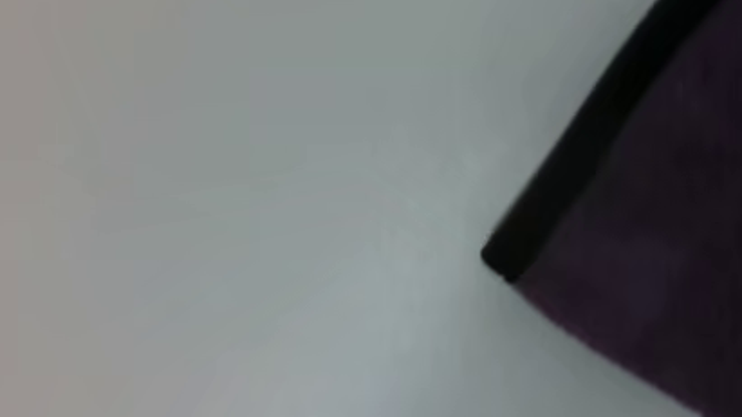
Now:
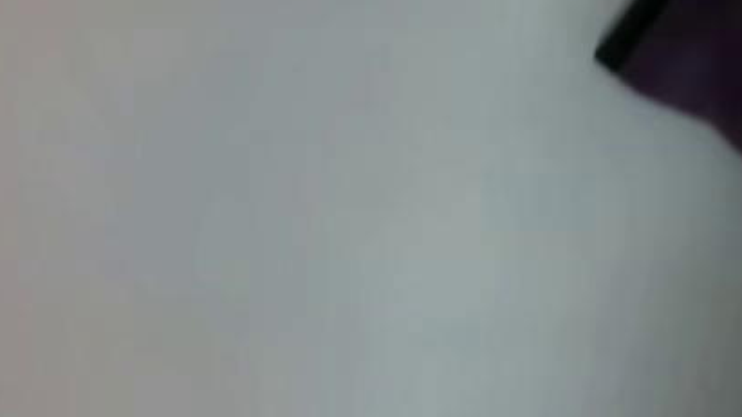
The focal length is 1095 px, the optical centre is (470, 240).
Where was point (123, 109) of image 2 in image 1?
[7, 78]
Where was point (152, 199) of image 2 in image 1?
[4, 234]
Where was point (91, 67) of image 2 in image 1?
out of view
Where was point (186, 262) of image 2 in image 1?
[26, 350]
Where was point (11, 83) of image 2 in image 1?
out of view
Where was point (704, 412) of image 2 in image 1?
out of view
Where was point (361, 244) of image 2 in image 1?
[321, 395]
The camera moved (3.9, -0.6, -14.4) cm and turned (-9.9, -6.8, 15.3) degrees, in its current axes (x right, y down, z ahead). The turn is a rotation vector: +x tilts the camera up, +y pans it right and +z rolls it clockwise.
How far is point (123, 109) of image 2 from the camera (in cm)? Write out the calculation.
In image 1: (7, 78)
Lens distortion: small
Corrected for the turn = (7, 78) rotated by (9.9, 6.8, -15.3) degrees = (90, 3)
Parallax in y = 3 − 109 = -106 px
Pixels from centre = 3 − 240 = -237 px
Depth = (focal length × move down − pixels from centre × move ahead) ÷ parallax = (1095 × (-0.6) − (-237) × (-14.4)) ÷ (-106) = (-657 − 3412.8) ÷ (-106) = -4069.8 ÷ (-106) = 38.4 cm
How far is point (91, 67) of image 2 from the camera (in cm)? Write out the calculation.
In image 1: out of view, so can't triangulate
Estimated depth ≈ 37.5 cm
